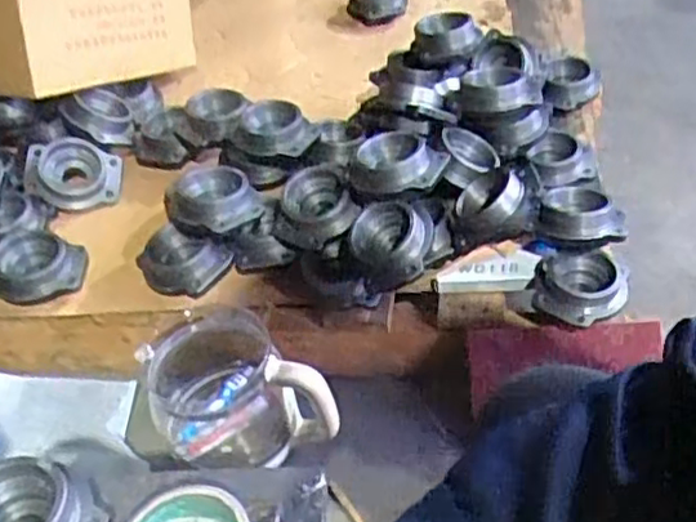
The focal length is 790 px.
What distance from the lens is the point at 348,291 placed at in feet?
3.091

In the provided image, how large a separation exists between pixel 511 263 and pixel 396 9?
0.736 metres

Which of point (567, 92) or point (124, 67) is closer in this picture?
point (567, 92)

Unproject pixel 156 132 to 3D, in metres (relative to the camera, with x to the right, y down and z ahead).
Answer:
(-0.277, -0.189, 1.216)

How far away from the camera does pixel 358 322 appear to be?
3.212 ft

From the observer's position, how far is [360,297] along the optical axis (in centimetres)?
94.0

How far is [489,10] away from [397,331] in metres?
0.805

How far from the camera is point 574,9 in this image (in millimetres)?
1472

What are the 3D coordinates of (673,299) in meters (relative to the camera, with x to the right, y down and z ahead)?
(0.475, 0.056, 1.113)

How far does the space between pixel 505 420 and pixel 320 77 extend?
107.3 cm

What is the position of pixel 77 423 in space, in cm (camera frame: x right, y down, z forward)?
(-32.8, 20.1, 101.6)

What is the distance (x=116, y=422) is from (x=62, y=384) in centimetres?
7.7

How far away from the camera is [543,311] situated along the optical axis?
0.896 m

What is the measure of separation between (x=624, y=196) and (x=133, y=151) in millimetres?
762

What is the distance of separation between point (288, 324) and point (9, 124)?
589 millimetres

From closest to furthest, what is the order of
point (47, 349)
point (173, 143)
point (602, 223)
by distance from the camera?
point (602, 223), point (47, 349), point (173, 143)

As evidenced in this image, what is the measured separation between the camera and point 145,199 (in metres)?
1.193

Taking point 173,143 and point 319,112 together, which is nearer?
point 173,143

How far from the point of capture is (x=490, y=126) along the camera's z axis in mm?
1015

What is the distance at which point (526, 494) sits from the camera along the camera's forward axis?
31.8cm

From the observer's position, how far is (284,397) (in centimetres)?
91.9

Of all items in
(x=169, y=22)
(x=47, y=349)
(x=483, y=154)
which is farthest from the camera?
(x=169, y=22)
